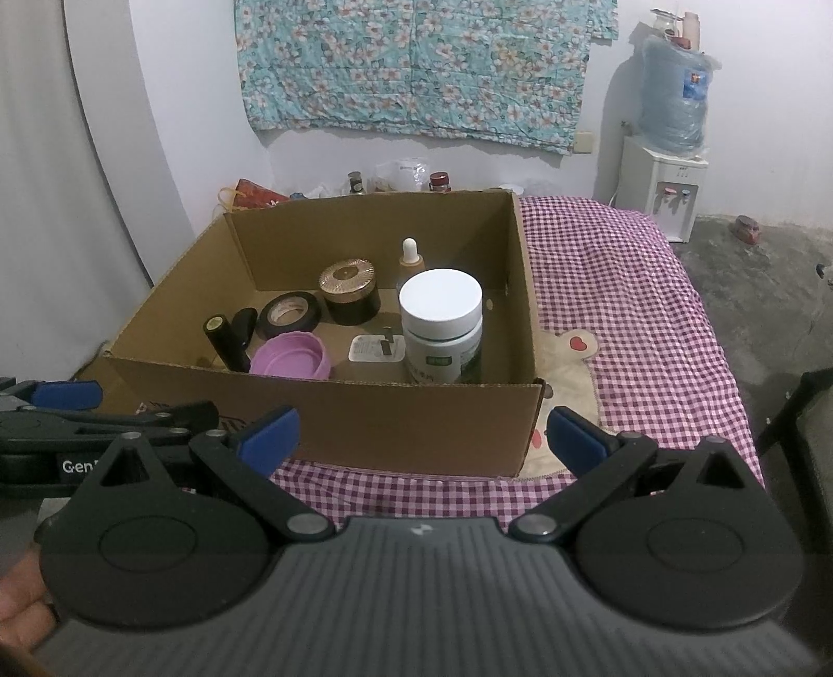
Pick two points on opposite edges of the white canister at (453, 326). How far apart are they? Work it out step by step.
Physical size ≈ 4.6 cm
Edges: (402, 326), (482, 326)
Apparent size = 482 - 402 = 80 px
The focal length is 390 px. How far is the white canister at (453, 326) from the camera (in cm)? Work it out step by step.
Depth = focal length * physical size / apparent size = 390 * 4.6 / 80 = 22.4 cm
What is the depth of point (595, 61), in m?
1.045
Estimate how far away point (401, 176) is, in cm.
134.2
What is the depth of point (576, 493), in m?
0.063
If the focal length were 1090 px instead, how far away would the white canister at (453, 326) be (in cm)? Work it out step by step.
Depth = focal length * physical size / apparent size = 1090 * 4.6 / 80 = 62.7 cm
